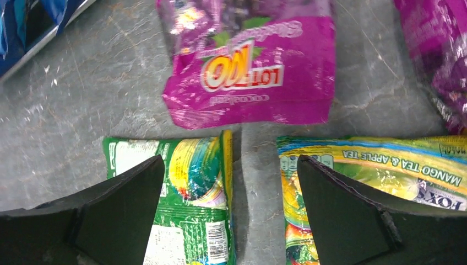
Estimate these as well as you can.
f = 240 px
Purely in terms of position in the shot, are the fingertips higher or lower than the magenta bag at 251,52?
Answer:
Lower
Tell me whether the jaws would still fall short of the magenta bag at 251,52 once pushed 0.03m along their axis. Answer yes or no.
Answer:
Yes
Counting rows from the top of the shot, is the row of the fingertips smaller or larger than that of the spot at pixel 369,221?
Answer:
Smaller
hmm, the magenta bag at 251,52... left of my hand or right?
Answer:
Right
